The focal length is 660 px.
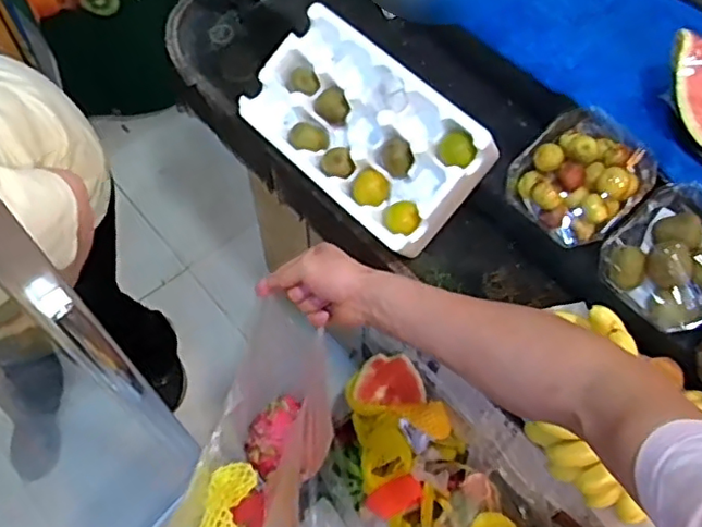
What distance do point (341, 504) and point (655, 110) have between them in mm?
908

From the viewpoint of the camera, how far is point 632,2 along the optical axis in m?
0.918

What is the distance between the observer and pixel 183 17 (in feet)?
3.700

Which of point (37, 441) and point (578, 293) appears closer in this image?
point (578, 293)

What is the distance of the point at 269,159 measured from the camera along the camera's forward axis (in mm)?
975

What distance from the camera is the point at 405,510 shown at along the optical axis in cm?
126.7

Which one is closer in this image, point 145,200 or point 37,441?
point 37,441

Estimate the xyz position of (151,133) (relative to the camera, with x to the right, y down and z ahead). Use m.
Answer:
(-0.572, -0.375, 1.926)

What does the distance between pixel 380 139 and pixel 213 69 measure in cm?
32.9

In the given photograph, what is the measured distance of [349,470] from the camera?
4.342 feet

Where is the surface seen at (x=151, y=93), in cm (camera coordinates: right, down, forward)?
(-58.1, -49.9, 195.7)

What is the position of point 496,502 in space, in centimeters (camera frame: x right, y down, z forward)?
(28.5, 46.7, 127.3)

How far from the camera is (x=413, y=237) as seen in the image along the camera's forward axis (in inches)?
32.58

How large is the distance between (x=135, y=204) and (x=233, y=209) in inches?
11.03

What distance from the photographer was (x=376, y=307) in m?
0.634

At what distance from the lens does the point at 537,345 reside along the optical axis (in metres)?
0.547

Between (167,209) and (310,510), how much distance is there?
992mm

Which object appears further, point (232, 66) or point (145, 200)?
point (145, 200)

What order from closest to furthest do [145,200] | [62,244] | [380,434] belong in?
[62,244] < [380,434] < [145,200]

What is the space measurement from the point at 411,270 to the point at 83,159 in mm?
551

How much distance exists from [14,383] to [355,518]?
92.4cm

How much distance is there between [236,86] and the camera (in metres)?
1.043

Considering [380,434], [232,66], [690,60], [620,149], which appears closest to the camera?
[690,60]
